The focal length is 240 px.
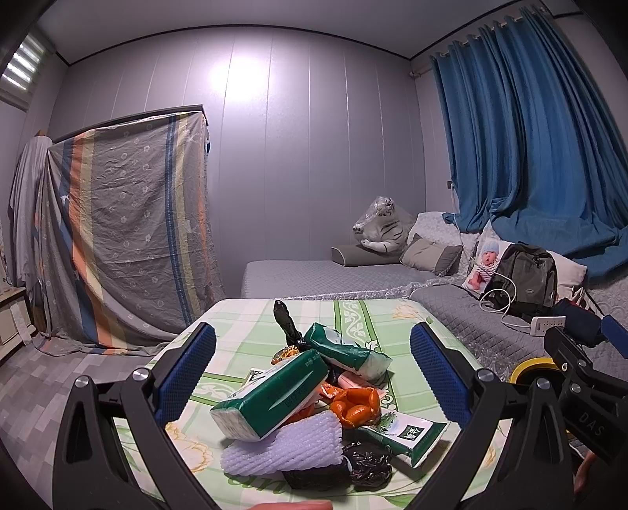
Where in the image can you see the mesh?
(287, 447)

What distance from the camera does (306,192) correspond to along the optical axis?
2104 mm

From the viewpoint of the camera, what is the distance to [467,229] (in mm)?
1607

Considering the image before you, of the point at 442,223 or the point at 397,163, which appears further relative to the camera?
the point at 397,163

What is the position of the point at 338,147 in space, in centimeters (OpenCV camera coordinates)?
(22.8, -101.7, 212.2)

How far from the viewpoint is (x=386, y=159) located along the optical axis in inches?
89.93

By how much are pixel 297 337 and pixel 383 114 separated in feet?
8.32

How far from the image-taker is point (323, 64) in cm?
192.8

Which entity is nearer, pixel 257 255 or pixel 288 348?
pixel 288 348

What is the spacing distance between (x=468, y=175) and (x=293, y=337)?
205.1 cm

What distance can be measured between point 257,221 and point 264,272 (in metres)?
0.54

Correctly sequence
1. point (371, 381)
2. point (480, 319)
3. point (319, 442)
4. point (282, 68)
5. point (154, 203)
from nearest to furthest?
point (319, 442) < point (371, 381) < point (480, 319) < point (154, 203) < point (282, 68)

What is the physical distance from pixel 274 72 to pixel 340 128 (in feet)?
2.89

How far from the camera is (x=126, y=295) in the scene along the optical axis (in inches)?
49.94

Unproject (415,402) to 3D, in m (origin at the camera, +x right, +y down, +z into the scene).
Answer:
(0.165, 0.240, 0.313)

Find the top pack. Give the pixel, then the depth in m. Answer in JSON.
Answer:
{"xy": [271, 392], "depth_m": 0.244}

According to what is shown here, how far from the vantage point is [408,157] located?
2.36 metres

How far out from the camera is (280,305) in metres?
0.49

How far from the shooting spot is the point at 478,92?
1389mm
